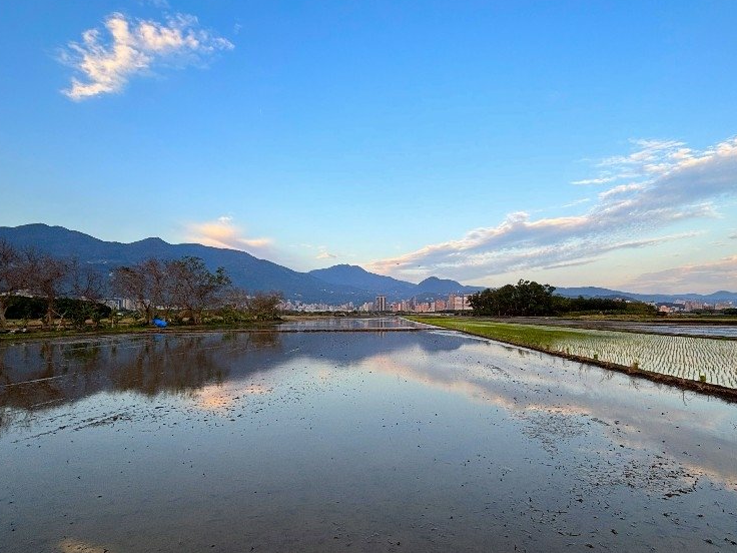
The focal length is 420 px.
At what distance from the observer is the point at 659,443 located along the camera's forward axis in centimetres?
966

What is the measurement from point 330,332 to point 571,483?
56.1 meters

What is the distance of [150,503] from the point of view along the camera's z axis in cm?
747

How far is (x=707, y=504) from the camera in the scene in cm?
641

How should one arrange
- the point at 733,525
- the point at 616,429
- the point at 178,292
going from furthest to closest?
1. the point at 178,292
2. the point at 616,429
3. the point at 733,525

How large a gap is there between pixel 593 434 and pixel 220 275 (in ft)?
255

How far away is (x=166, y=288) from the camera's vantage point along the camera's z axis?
3009 inches

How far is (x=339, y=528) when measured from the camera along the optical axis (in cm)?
626

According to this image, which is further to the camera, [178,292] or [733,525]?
[178,292]

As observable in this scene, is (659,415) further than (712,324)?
No

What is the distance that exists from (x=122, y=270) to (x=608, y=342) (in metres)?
68.3

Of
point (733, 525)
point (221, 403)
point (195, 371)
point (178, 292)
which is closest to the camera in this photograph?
point (733, 525)

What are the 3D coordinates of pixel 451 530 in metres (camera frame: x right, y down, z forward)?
(1.29, 3.92, 6.03)

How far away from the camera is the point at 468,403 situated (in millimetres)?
14641

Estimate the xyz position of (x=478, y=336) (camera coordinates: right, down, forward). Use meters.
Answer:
(13.80, 7.65, 49.76)

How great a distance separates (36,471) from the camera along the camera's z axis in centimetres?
926

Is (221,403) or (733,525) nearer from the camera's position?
(733,525)

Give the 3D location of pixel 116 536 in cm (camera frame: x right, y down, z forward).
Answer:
(-362, 386, 637)

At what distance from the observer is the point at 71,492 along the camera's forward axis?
26.6 ft

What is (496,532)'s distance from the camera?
19.3 feet

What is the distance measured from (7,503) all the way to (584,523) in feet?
31.8

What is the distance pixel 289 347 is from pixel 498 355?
60.7ft

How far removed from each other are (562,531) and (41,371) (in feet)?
86.0
